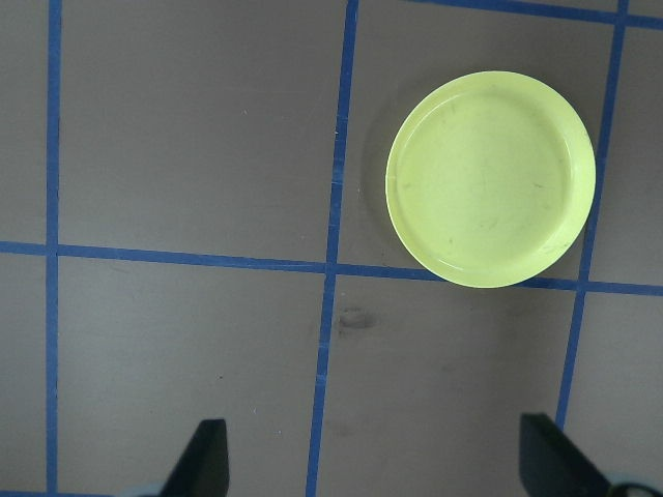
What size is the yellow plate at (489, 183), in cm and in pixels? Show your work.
True size ≈ 18.5 cm
Edges: (489, 71), (489, 286)
Size in the image = 286 - 71 = 215 px
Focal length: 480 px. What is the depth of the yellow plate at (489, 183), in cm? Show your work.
Distance from the camera = focal length · true size / size in the image = 480 · 18.5 / 215 = 41.3 cm
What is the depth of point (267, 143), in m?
0.413
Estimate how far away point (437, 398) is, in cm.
45.8
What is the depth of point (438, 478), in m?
0.471
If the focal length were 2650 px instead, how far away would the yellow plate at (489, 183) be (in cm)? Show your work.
Distance from the camera = focal length · true size / size in the image = 2650 · 18.5 / 215 = 228.0 cm
